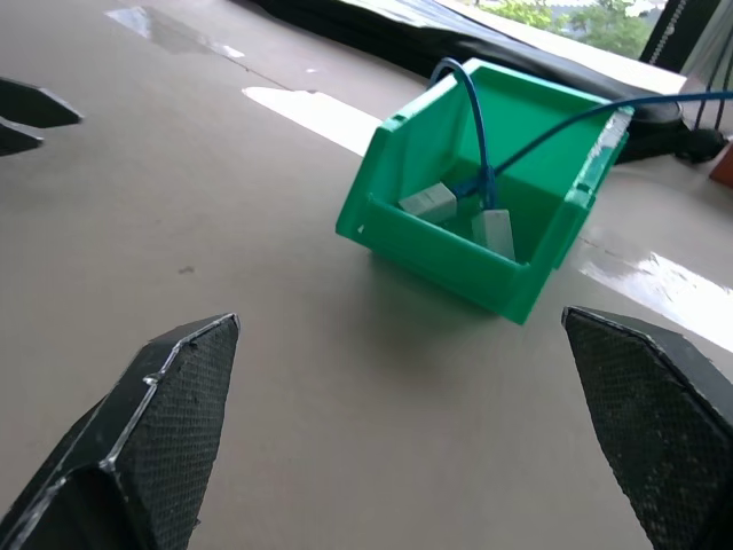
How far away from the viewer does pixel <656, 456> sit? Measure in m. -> Approximately 0.070 metres.
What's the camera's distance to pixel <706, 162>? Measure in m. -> Approximately 0.454 metres.
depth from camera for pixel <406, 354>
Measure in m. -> Approximately 0.246 metres.
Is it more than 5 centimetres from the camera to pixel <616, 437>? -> Yep.
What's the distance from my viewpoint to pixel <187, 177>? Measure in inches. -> Approximately 13.6 inches.
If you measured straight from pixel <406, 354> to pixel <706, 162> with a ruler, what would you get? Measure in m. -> Approximately 0.418 metres.
